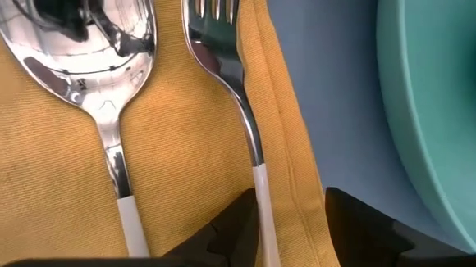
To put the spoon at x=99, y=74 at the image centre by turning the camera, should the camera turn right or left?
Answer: Left.
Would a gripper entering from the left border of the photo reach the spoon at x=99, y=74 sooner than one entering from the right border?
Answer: Yes.
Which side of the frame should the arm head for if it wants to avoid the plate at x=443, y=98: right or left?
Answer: Left.
